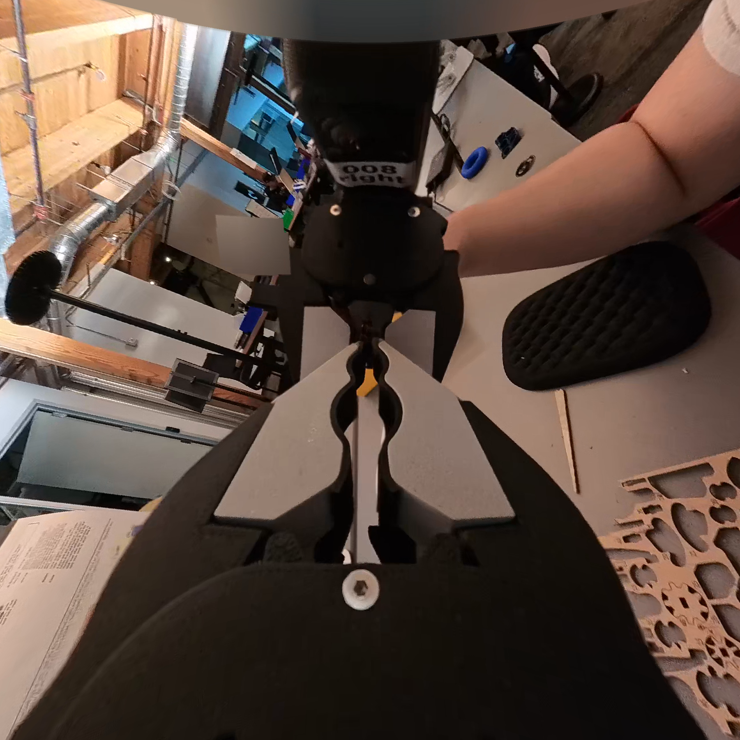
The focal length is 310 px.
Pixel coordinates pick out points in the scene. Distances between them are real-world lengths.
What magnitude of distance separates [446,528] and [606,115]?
1.917 metres

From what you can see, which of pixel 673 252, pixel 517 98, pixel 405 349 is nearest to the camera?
pixel 405 349

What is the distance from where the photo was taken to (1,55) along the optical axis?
2349 millimetres

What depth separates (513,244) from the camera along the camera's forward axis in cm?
27.3

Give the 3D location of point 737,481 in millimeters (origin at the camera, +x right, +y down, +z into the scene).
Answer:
(248, 75, 211)

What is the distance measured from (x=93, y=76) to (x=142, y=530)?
639.3 centimetres

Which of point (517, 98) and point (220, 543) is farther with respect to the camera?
point (517, 98)

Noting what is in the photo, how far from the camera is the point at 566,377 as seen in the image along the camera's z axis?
1.055 feet

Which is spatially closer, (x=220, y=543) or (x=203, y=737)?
(x=203, y=737)

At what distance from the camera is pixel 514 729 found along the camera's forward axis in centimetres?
3.7

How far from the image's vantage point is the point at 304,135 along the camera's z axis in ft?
15.486

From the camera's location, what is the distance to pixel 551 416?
0.336 m

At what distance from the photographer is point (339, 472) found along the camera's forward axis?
0.074 meters

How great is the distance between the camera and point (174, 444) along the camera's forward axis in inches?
152.77

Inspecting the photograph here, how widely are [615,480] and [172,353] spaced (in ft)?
18.876

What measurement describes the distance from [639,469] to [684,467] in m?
0.030

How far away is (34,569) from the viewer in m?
0.427

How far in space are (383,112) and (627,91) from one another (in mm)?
1868

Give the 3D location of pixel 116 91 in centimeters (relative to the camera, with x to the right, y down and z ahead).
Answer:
(-367.0, -403.6, 457.5)

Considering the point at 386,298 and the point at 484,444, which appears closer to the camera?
the point at 484,444

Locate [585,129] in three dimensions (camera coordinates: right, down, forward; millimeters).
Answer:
(948, -1060, 1384)

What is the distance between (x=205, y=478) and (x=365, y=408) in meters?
0.629

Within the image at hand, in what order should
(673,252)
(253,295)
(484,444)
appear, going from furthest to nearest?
(253,295)
(673,252)
(484,444)
